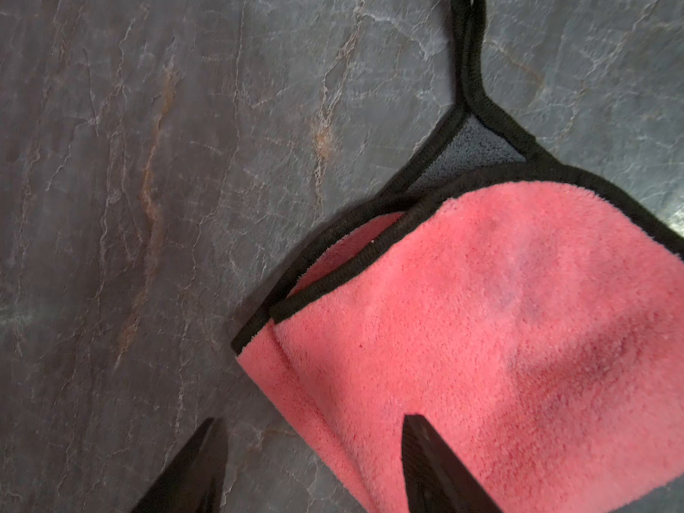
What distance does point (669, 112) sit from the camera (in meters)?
0.145

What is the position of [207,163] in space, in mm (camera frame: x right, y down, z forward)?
(-79, -51, 179)

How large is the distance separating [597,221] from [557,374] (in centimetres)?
6.1

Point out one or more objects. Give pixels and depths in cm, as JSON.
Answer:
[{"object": "folded cloth", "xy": [528, 337], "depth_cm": 14.6}]

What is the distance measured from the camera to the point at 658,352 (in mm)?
128

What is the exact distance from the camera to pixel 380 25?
16.1cm

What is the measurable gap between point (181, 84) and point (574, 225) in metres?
0.211

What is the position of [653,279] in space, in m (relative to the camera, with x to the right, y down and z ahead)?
(0.118, 0.008, 0.133)

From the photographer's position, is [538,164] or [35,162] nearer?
[538,164]

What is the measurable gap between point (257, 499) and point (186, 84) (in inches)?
9.00

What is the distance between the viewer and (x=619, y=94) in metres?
0.147

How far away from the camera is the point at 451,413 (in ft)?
0.473

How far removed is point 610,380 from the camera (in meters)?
0.132

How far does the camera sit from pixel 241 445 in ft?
0.593

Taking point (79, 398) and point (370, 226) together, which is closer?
point (370, 226)

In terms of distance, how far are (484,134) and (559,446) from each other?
0.124 m

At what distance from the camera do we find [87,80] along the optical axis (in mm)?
191

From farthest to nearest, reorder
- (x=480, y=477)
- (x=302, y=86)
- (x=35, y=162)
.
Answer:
(x=35, y=162), (x=302, y=86), (x=480, y=477)
